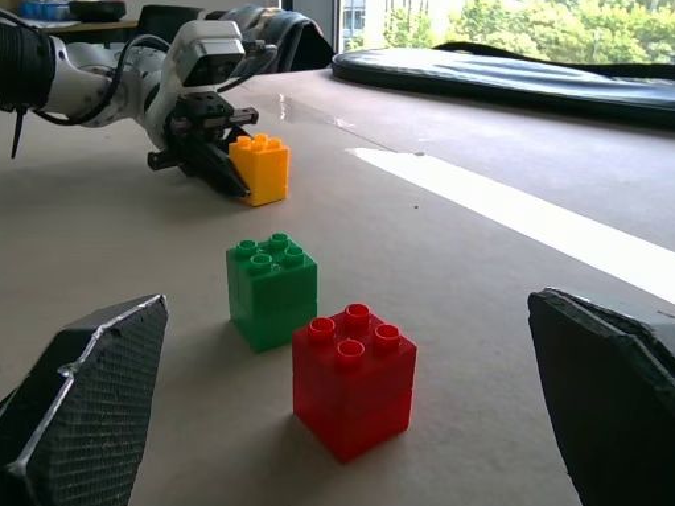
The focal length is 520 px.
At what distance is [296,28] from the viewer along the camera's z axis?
0.911m

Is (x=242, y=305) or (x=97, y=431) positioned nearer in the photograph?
(x=97, y=431)

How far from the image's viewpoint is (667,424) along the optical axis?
0.065 m

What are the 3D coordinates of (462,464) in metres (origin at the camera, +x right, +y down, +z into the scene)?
(0.042, 0.071, 0.177)

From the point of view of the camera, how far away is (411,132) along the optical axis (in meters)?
0.520

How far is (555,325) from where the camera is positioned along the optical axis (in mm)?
91

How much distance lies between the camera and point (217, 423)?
192 millimetres

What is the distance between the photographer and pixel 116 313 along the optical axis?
0.083m

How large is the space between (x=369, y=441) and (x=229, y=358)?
0.077m

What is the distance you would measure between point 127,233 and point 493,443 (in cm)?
25.2

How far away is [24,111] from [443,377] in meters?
0.375

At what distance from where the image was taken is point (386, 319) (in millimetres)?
251

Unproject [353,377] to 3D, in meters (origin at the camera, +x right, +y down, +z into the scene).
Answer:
(0.005, 0.039, 0.165)

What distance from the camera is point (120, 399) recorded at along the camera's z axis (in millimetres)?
77

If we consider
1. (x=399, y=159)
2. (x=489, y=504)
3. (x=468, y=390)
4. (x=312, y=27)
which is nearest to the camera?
(x=489, y=504)

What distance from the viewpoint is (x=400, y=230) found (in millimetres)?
331

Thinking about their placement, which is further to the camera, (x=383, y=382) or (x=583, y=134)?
(x=583, y=134)

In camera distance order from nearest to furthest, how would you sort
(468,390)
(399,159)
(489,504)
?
(489,504) < (468,390) < (399,159)

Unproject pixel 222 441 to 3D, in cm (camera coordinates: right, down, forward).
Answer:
(-4.1, 6.8, 18.5)

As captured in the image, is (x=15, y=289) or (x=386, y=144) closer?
(x=15, y=289)

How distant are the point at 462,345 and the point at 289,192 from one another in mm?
202

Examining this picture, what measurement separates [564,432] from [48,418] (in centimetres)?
7.8

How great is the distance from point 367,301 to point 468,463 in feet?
0.334
